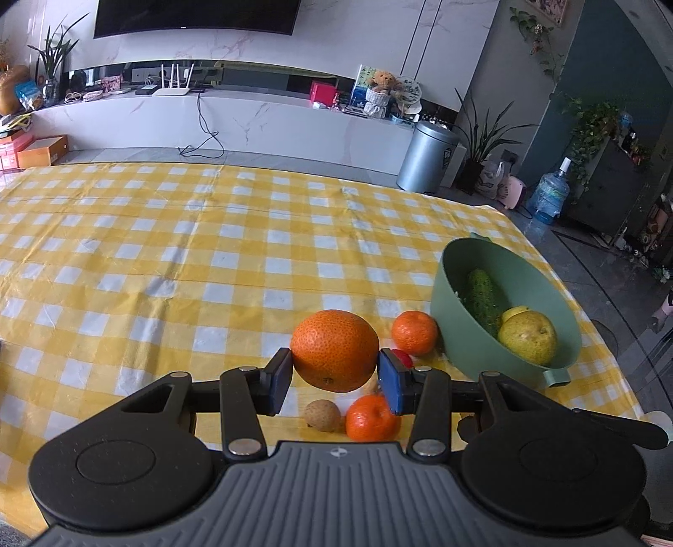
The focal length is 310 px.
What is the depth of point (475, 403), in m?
0.091
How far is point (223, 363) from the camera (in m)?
0.248
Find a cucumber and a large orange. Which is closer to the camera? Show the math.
Cucumber: pixel (482, 306), depth ≈ 32.7 cm
Large orange: pixel (335, 346), depth ≈ 13.9 cm
Comparison: 13.9 < 32.7
Answer: large orange
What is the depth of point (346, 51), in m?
1.455
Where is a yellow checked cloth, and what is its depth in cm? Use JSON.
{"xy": [136, 272], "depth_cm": 29.0}
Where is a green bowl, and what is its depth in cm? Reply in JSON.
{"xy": [470, 348], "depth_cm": 25.8}
